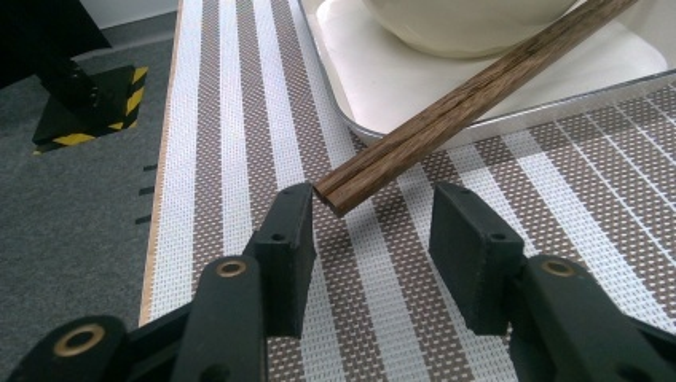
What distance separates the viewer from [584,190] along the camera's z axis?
11.9 cm

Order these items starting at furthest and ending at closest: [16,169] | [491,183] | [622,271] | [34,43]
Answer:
[16,169]
[34,43]
[491,183]
[622,271]

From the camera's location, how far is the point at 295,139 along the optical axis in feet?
0.491

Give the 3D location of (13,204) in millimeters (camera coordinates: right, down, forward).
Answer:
(-926, 38, 977)

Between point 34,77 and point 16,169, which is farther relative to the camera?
point 34,77

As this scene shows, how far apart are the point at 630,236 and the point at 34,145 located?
1.480 meters

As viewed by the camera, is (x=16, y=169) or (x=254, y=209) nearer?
(x=254, y=209)

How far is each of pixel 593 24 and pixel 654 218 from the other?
7.0 centimetres

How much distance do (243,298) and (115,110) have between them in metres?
1.319

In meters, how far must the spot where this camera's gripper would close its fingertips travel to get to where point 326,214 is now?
0.019

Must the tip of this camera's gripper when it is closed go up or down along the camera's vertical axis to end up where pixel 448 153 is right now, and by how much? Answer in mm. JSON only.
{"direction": "up", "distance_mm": 22}

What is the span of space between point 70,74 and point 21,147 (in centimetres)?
29.3

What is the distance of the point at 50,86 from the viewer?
108.3 cm

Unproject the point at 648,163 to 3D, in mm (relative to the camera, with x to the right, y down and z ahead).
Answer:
(110, -10, 122)

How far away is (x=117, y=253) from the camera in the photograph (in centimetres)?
84.0

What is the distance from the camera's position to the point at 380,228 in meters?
0.121

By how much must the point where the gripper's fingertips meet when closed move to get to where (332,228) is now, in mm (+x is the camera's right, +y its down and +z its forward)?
(-12, 6, 10)

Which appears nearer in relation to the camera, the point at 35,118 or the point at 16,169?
the point at 16,169

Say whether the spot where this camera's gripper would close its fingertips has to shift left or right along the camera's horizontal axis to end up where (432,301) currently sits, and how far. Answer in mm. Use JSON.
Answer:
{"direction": "right", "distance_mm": 19}

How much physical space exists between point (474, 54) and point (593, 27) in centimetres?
4.3

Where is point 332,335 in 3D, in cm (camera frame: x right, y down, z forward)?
(-0.2, 4.3, 10.3)

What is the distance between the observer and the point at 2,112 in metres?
1.242

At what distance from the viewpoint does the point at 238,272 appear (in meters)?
0.067

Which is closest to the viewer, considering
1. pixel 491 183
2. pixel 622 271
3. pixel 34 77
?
pixel 622 271

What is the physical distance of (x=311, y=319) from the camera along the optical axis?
0.350ft

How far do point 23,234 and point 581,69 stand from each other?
1226 millimetres

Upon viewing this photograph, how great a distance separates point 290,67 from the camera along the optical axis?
17.9cm
